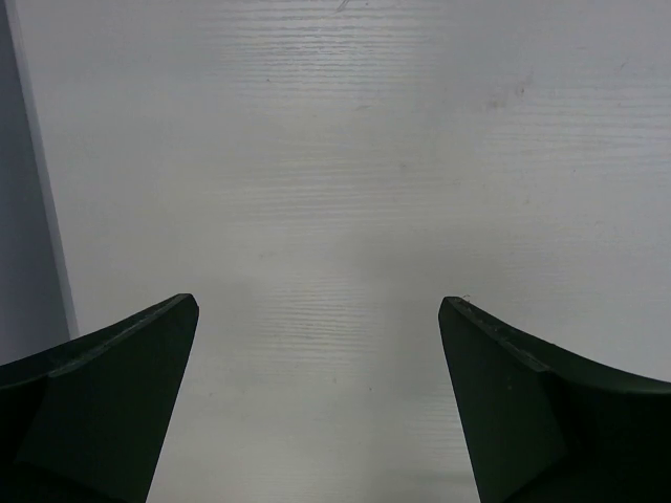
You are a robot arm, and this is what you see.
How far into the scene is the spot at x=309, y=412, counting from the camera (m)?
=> around 0.285 m
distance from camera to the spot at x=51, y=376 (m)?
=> around 0.076 m
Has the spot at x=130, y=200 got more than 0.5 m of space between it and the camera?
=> no
